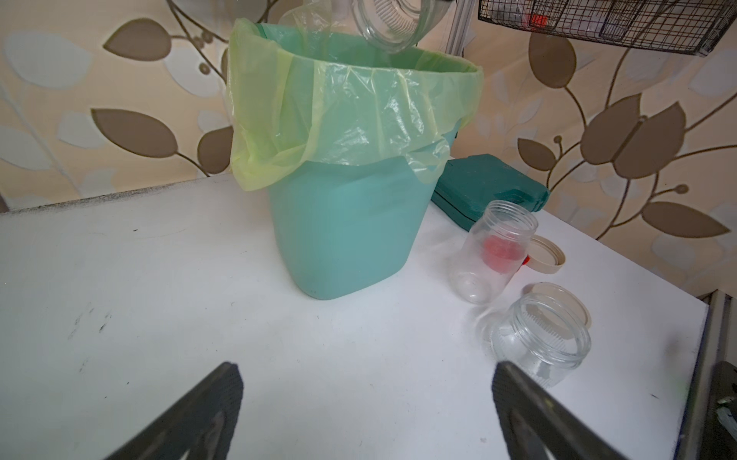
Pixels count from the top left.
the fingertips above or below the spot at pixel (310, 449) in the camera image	Above
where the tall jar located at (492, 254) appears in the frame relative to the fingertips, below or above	Above
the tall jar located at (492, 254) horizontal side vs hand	Right
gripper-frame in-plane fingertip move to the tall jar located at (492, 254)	Right by 16 cm, down by 9 cm
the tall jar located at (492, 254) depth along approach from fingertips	21 cm
